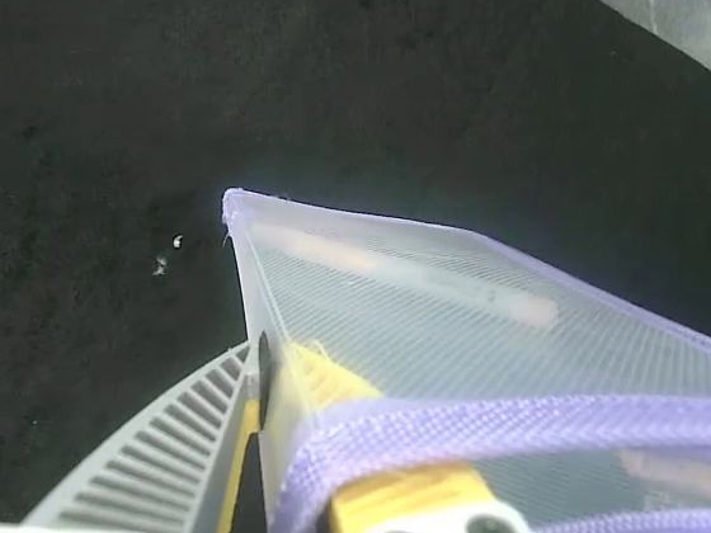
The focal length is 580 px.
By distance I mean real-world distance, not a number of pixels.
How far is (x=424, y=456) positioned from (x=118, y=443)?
0.050m

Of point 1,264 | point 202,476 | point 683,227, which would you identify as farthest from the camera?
point 683,227

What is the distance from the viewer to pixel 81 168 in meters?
0.280

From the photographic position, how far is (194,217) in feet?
0.938

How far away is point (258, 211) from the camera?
0.886 feet

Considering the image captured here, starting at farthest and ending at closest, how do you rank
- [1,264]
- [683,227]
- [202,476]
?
[683,227] > [1,264] > [202,476]

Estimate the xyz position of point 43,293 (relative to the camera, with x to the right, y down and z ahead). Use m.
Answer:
(-0.148, 0.013, 0.270)

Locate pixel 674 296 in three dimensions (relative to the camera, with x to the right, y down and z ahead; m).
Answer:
(0.172, 0.016, 0.321)

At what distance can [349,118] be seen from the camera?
305 millimetres

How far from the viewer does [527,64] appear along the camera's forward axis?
0.325m

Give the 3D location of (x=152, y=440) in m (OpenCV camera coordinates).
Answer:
(-0.034, 0.030, 0.097)

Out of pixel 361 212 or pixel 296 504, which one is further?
pixel 361 212

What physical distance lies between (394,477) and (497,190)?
24.5 cm

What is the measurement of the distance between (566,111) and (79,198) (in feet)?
0.858

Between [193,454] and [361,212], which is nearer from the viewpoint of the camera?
[193,454]

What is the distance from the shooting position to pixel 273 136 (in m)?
0.297

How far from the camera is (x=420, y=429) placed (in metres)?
0.094

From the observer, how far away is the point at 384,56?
1.023 feet

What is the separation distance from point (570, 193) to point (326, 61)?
0.149 m

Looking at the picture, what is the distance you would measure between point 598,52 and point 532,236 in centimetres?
11.6

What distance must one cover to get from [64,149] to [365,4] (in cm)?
17.4

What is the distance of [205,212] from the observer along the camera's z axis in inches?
11.29

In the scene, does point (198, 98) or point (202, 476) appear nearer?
point (202, 476)
